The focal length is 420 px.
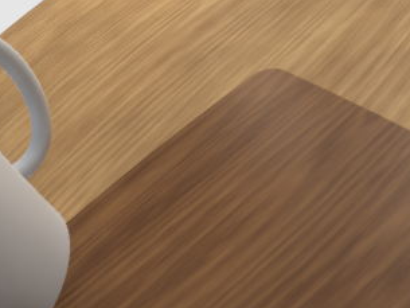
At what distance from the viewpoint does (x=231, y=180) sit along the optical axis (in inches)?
6.56

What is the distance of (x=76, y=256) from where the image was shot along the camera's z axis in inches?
6.89

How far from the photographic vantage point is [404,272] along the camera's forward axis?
0.364 ft

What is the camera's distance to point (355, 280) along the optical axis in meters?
0.117

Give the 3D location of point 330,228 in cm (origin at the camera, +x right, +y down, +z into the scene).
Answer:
(4.1, 2.4, 13.3)

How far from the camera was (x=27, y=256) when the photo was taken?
0.153 metres

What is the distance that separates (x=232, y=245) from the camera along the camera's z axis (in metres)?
0.145

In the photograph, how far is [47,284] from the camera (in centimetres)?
15.9

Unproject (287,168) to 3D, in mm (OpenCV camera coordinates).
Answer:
(31, 6, 159)

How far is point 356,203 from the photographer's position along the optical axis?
13.5 centimetres

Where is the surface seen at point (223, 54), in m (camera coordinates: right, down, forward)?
(0.010, -0.057, 0.240)

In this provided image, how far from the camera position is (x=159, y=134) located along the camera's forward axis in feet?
0.693
